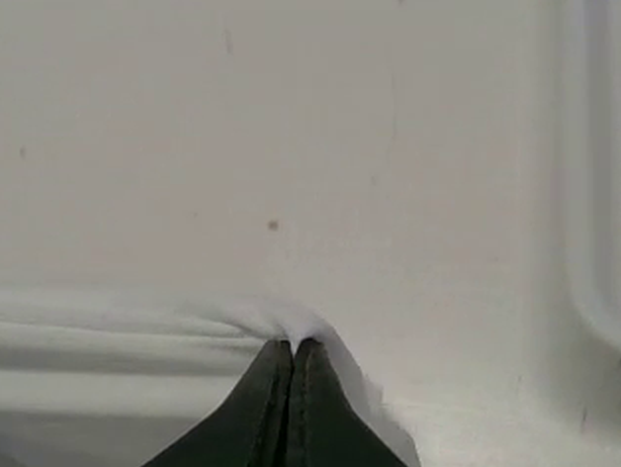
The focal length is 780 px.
120 centimetres — is pixel column 360, row 157 closer than that to the camera?
[A] Yes [B] No
A
Could you check which is nearer to the camera, pixel column 532, row 446 or pixel column 362, row 222?
[A] pixel column 362, row 222 [B] pixel column 532, row 446
B
the depth at pixel column 360, row 54?
[A] 89.2 centimetres [B] 57.0 centimetres
B
Which one's further back, pixel column 155, row 8 or pixel column 574, row 72?
[A] pixel column 574, row 72 [B] pixel column 155, row 8
B
distance camera pixel column 491, row 103
[A] 29.1 centimetres [B] 53.1 centimetres
B
